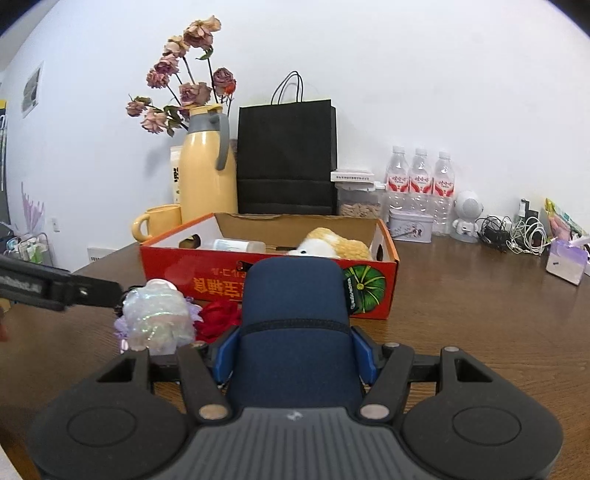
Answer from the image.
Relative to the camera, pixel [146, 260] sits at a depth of 33.6 centimeters.
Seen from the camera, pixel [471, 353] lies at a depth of 22.9 centimeters.
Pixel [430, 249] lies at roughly 55.0 centimeters from the camera.
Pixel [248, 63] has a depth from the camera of 66.3 centimeters.
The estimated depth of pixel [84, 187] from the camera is 100.5 centimeters.
